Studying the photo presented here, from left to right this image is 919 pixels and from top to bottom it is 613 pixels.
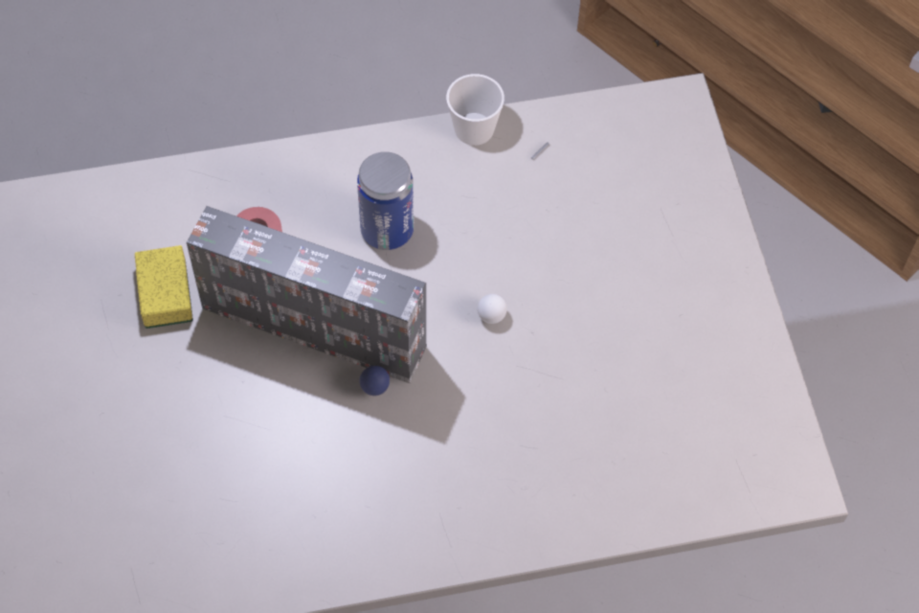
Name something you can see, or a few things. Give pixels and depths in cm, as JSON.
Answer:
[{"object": "sponge", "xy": [163, 286], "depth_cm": 230.7}, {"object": "ball", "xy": [492, 308], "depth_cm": 229.9}]

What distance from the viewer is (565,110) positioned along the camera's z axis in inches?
98.51

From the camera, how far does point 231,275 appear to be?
2.214 metres

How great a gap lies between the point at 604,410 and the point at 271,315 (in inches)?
17.92

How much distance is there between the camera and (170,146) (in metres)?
3.530

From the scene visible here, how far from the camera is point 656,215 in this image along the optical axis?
2.417 m

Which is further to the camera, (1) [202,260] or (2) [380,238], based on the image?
(2) [380,238]

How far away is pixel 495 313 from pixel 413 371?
135 mm

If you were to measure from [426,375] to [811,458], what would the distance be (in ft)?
1.685

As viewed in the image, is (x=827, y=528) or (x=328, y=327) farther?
(x=827, y=528)

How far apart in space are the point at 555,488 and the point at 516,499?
53 mm

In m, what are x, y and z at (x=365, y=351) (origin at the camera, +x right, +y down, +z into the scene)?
(-0.123, 0.058, 2.252)

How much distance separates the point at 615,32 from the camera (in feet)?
12.025

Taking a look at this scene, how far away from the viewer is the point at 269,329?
7.578 feet

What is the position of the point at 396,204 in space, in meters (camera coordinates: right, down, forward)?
(-0.083, -0.135, 2.282)

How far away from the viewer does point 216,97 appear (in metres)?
3.591

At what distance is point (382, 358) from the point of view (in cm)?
225.1

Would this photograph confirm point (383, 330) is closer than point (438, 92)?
Yes
